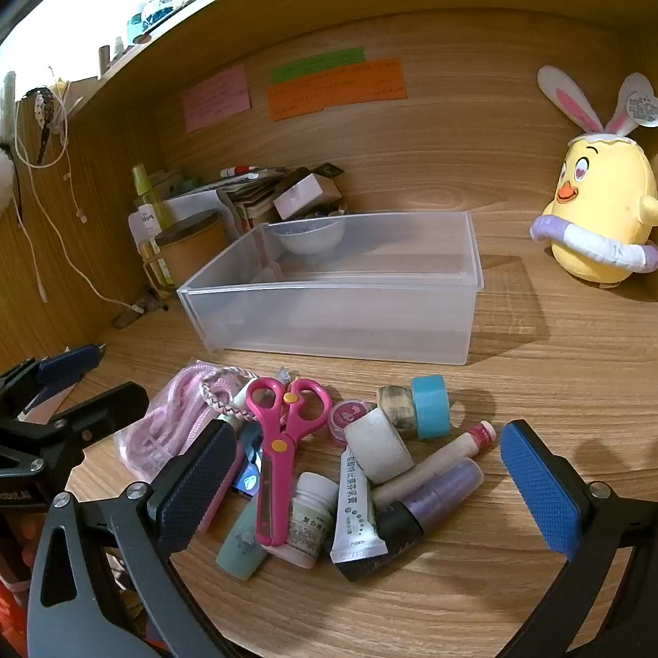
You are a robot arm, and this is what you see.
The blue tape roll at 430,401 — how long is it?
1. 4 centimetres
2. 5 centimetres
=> 1. 4 centimetres
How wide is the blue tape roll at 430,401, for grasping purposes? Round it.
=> 2 centimetres
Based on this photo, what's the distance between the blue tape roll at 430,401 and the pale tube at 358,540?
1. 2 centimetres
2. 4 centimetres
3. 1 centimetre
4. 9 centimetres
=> 4. 9 centimetres
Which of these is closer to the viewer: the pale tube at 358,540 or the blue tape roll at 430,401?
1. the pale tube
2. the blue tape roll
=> 1. the pale tube
